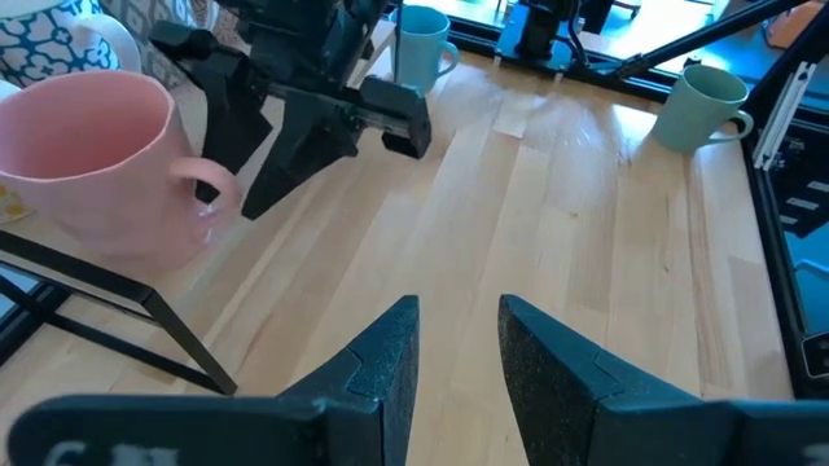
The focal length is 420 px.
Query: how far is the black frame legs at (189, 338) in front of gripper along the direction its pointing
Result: The black frame legs at (189, 338) is 14.4 cm ahead.
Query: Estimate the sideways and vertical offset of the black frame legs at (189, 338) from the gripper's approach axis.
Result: In the tool frame, pointing the fingers straight at the black frame legs at (189, 338) calls for a shift of 16.5 cm left and 10.4 cm down.
